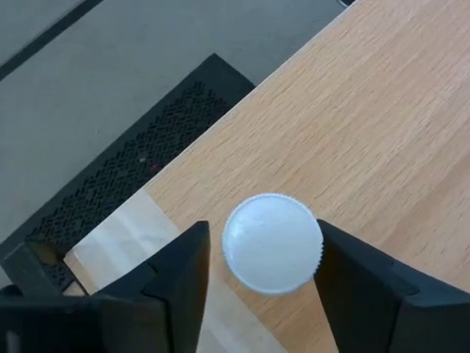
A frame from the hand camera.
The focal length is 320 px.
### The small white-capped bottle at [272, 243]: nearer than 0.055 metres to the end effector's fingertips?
Yes.

